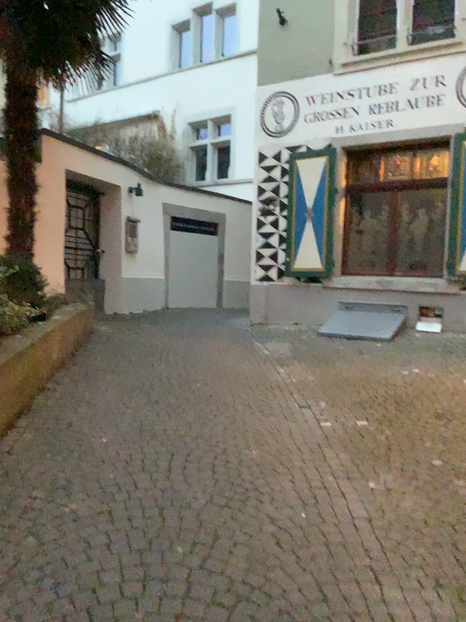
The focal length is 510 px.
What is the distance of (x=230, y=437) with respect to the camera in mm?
3361

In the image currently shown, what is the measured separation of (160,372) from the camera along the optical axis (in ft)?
16.2

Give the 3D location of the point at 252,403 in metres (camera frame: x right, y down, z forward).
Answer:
(0.16, 0.80, 4.16)

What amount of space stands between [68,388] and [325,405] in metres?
2.08

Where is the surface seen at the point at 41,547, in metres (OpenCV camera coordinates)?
(-0.75, 0.96, 2.03)

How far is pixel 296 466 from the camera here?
3.01 meters

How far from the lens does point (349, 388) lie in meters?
4.70

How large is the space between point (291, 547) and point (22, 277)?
3.43 metres

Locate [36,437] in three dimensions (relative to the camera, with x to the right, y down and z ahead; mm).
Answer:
(-1177, 800, 3096)

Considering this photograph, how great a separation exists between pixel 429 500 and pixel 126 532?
154 cm

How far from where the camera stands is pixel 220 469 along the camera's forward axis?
288 cm

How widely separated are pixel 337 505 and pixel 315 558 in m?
0.50

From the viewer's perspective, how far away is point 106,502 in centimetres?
240

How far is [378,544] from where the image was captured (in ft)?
7.41

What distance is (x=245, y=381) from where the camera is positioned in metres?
4.82

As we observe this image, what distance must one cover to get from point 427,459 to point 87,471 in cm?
201

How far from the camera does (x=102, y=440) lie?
3148 millimetres
